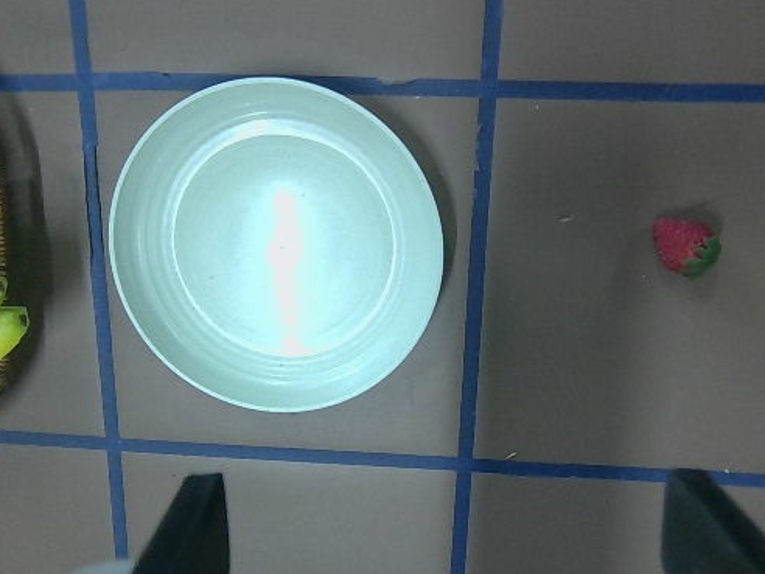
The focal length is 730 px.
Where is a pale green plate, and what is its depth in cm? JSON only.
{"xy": [277, 227], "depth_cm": 43.8}
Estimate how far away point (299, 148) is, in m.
0.42
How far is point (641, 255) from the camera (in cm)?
43.2
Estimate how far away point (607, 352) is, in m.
0.45
